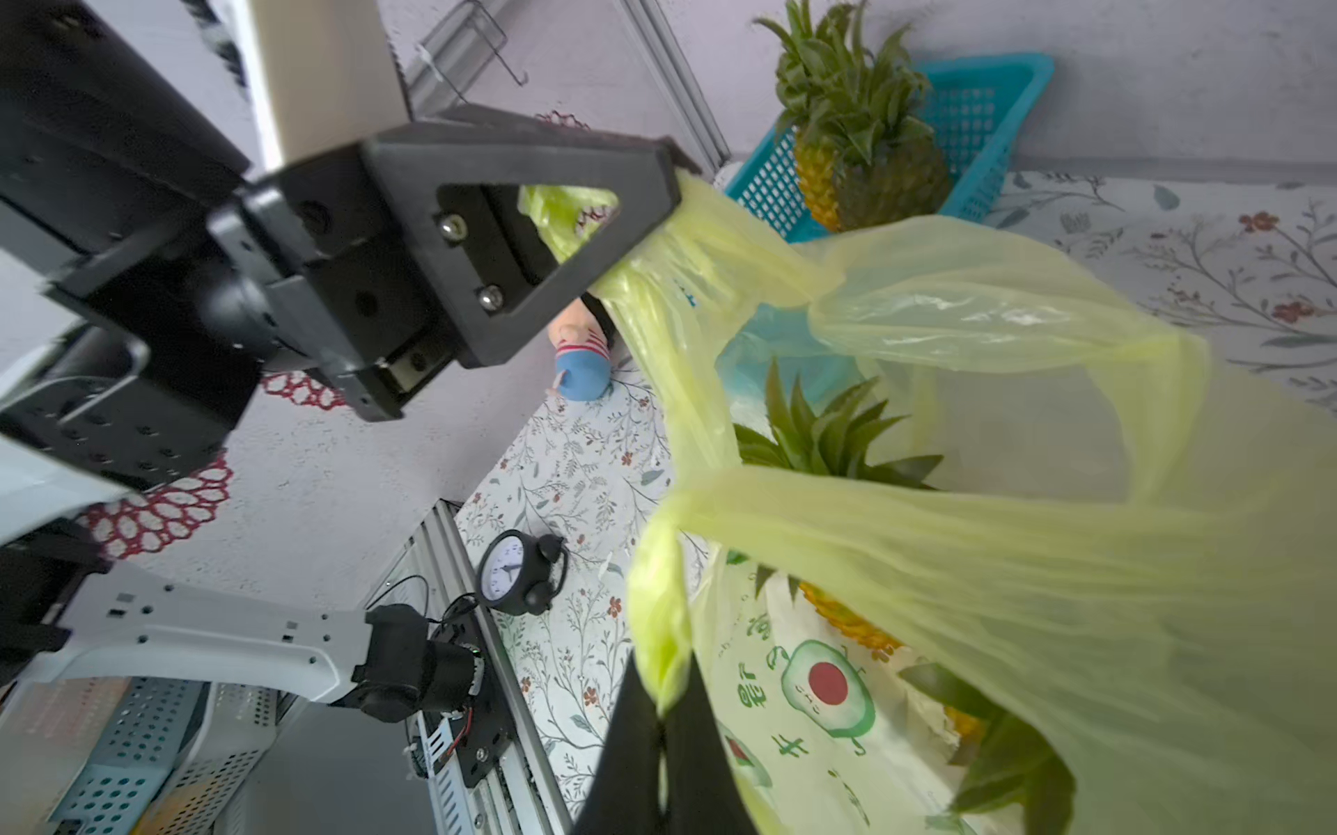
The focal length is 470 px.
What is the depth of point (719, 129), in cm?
78.7
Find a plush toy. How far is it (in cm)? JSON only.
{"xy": [568, 387], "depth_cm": 63.2}
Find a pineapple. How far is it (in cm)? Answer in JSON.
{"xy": [870, 163], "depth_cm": 37.8}
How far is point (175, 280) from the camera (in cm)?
17.2
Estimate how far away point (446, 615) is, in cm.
60.2
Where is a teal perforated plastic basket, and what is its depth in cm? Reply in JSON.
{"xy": [986, 91], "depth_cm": 41.9}
